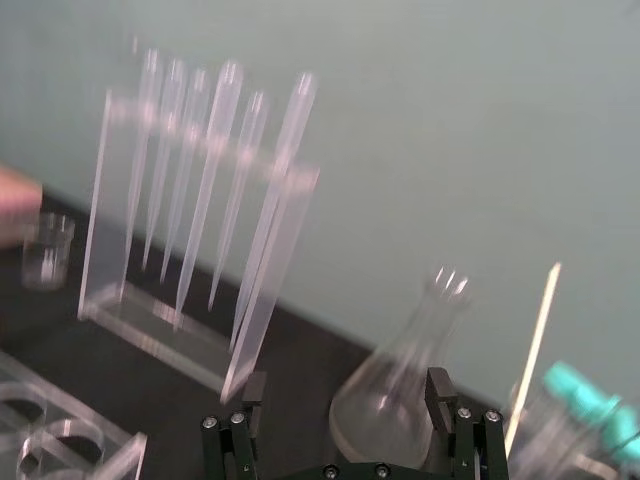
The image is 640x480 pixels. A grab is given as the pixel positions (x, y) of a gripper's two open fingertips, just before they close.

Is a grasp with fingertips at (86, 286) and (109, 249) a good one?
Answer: No

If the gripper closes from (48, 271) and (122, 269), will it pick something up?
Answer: No

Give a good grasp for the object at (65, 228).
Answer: [[5, 255], [84, 256]]

